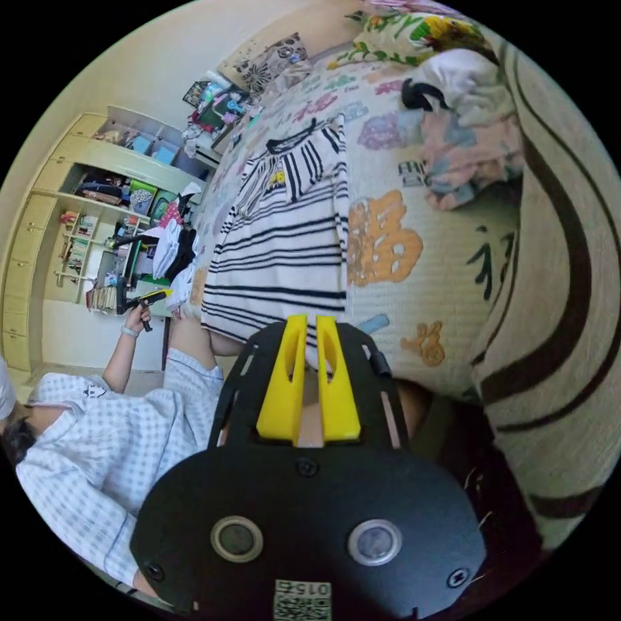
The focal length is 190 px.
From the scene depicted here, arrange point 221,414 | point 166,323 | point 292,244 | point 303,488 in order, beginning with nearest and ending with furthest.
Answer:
point 303,488, point 221,414, point 292,244, point 166,323

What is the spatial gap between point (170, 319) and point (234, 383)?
280.1 cm

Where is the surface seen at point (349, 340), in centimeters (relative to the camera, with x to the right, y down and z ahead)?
(2.0, 1.5, 9.6)

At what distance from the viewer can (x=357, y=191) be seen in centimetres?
28.3

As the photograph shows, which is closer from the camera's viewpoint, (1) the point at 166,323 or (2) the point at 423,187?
(2) the point at 423,187

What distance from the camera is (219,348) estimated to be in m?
0.65

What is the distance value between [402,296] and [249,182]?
60.1 cm

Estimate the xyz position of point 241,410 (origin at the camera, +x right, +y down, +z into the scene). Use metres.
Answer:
(-0.026, 0.037, 0.062)

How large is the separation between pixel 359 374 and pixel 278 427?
0.04m

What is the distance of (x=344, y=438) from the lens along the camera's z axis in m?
0.06

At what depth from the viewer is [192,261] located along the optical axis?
0.72 meters

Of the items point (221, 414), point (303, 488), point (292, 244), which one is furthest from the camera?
point (292, 244)

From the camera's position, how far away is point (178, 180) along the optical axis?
1651 mm

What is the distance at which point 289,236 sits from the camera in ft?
1.19

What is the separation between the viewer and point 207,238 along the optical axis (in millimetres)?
675

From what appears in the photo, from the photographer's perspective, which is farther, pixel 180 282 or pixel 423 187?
pixel 180 282

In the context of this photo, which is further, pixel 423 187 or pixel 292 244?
pixel 292 244

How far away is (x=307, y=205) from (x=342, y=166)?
4.17 inches

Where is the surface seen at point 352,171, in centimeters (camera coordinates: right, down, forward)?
(7.6, -25.5, 29.4)

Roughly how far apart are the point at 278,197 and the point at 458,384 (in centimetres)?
50.1

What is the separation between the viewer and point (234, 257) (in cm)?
48.6

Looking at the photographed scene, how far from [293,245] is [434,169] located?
270mm

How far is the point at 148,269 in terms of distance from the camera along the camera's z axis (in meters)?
1.77
